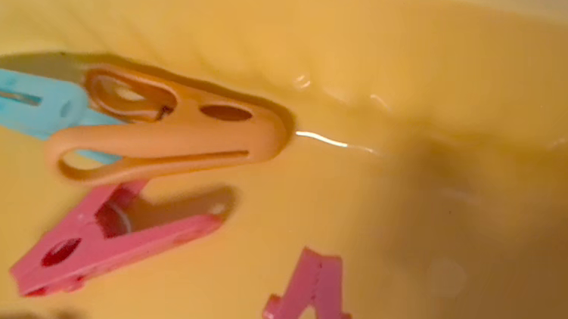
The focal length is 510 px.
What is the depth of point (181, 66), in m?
0.136
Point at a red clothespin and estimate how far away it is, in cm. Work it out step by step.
Pixel: (91, 242)
Edges: (93, 190), (124, 265)
Apparent size = √((124 - 93)² + (265 - 190)²) = 81 px
Physical size ≈ 2.1 cm
Distance from the camera = focal length · physical size / apparent size = 510 · 2.1 / 81 = 13.2 cm
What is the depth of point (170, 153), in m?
0.129
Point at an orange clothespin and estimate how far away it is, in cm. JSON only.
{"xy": [201, 128], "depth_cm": 13.0}
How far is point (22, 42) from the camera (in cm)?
14.5
